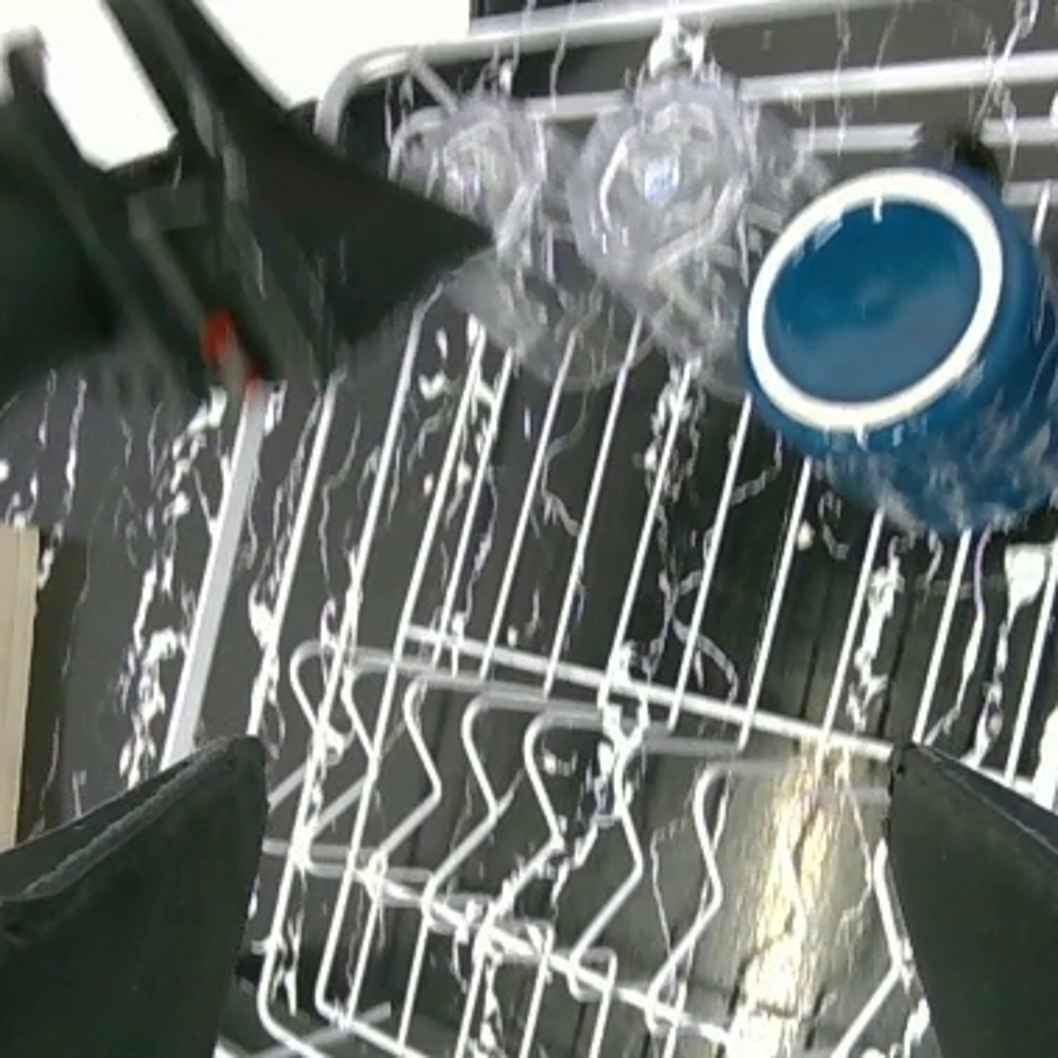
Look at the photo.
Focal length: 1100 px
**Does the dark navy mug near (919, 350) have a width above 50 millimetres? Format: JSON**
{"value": true}

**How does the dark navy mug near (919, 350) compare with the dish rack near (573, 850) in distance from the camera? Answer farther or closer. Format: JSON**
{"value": "closer"}

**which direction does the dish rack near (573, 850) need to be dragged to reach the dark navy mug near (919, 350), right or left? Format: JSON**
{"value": "right"}

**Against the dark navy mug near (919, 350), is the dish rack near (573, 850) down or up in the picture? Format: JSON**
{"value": "down"}

